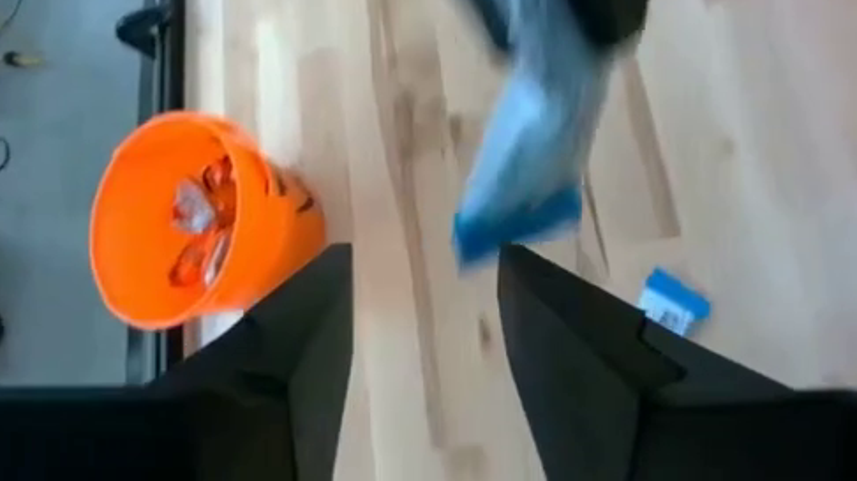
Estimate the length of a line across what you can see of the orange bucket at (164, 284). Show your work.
Actual span ≈ 14.7 cm
Edge pixels: (101, 292), (265, 161)
Apparent span = sqrt((265 - 101)^2 + (292 - 161)^2) = 210 px
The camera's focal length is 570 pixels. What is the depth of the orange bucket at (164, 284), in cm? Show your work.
Distance from the camera = focal length * actual span / apparent span = 570 * 14.7 / 210 = 39.9 cm
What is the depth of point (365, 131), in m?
0.456
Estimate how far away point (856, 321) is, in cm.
28.3
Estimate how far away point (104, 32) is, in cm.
216.2
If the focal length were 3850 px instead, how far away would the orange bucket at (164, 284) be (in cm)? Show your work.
Distance from the camera = focal length * actual span / apparent span = 3850 * 14.7 / 210 = 269.5 cm
